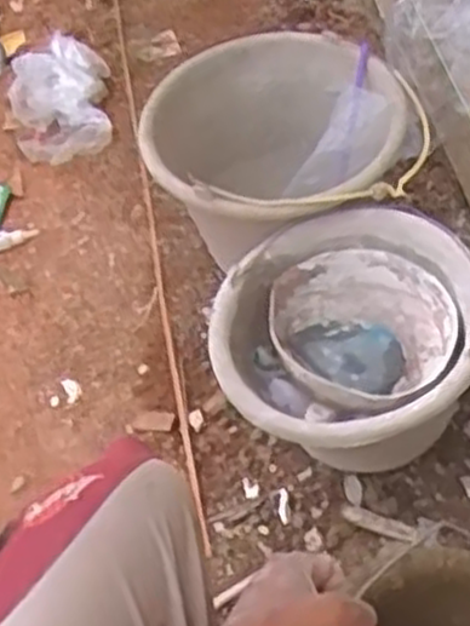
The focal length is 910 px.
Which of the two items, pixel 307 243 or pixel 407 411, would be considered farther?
pixel 307 243

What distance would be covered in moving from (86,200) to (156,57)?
0.300 metres

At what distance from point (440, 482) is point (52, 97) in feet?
2.502

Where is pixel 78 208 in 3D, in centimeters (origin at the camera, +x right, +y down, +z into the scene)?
(-20.6, -13.9, 121.8)

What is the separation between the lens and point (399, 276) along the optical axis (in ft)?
3.057

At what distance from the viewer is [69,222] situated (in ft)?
3.976

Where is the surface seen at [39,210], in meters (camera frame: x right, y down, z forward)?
(-0.261, -0.139, 1.237)

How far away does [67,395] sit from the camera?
1044 mm

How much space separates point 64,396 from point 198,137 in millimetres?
335

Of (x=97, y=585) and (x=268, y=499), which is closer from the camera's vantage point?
(x=97, y=585)

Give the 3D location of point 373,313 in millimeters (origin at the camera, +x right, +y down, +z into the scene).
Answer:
(144, 0, 939)

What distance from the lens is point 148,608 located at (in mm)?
579

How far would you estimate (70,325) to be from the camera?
1102mm

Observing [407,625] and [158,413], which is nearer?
[407,625]

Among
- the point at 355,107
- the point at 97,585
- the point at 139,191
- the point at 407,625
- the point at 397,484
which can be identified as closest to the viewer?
the point at 97,585

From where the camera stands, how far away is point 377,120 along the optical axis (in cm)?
96.7

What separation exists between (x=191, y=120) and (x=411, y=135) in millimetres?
272

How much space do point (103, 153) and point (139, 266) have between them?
0.222 metres

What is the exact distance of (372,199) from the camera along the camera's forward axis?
2.935 ft

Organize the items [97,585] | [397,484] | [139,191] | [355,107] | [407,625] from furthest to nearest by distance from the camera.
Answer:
[139,191]
[355,107]
[397,484]
[407,625]
[97,585]

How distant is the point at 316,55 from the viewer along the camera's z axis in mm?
1090

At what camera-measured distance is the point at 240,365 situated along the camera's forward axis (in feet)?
2.949

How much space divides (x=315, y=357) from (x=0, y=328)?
0.442 meters
